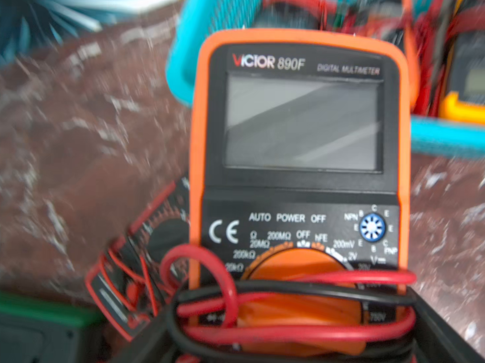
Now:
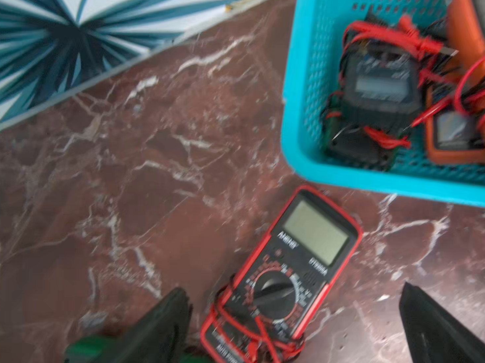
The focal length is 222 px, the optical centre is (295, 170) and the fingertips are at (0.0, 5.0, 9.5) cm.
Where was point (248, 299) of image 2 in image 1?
[143, 243]
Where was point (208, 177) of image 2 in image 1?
[133, 136]
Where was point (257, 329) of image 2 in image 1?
[141, 272]
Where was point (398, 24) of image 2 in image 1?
out of view
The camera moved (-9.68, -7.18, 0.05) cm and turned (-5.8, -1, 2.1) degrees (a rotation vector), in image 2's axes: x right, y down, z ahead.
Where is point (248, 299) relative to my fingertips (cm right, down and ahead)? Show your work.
Match in image 1: (143, 243)
Lens distortion: small
With the camera's turn undone = (143, 243) rotated by (5.8, 1, -2.1) degrees = (155, 223)
Disparity in x = 155 - 248 = -93 px
Pixels from centre = 155 - 295 = -140 px
Depth = (focal length × move right - pixels from centre × move ahead) / disparity = (222 × (-9.68) - (-140) × 0.05) / (-93) = (-2148.96 - (-7)) / (-93) = -2141.96 / (-93) = 23.0 cm
Right of the camera ≈ -4.8 cm
Down from the camera ≈ 12.5 cm
Offset = (right, down, depth) - fingertips = (-4.8, 12.5, 23.0) - (0.0, 5.0, 9.5) = (-4.8, 7.5, 13.5) cm
If I closed now, would that point be between the fingertips? no
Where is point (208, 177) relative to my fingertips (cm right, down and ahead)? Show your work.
Match in image 1: (133, 136)
Lens distortion: small
With the camera's turn undone = (133, 136) rotated by (5.8, 1, -2.1) degrees = (134, 119)
Disparity in x = 134 - 208 = -74 px
Pixels from centre = 134 - 295 = -161 px
Depth = (focal length × move right - pixels from centre × move ahead) / disparity = (222 × (-9.68) - (-161) × 0.05) / (-74) = (-2148.96 - (-8.05)) / (-74) = -2140.91 / (-74) = 28.9 cm
Right of the camera = (x - centre x) × depth / focal length = (208 - 295) × 28.9 / 222 = -11.3 cm
Down from the camera = (y - centre y) × depth / focal length = (177 - 170) × 28.9 / 222 = 0.9 cm
Offset = (right, down, depth) - fingertips = (-11.3, 0.9, 28.9) - (0.0, 5.0, 9.5) = (-11.3, -4.1, 19.4) cm
If I closed now, would that point be between the fingertips? no
